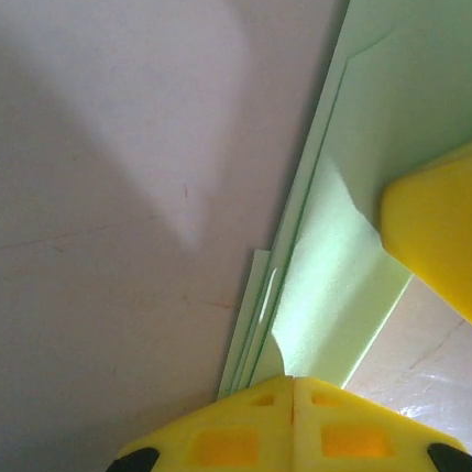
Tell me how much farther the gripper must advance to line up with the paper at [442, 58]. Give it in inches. 1.4 in.
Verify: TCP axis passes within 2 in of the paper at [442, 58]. No.
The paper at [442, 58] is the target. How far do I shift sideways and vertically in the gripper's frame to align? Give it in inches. 1.3 in right; 2.6 in up.
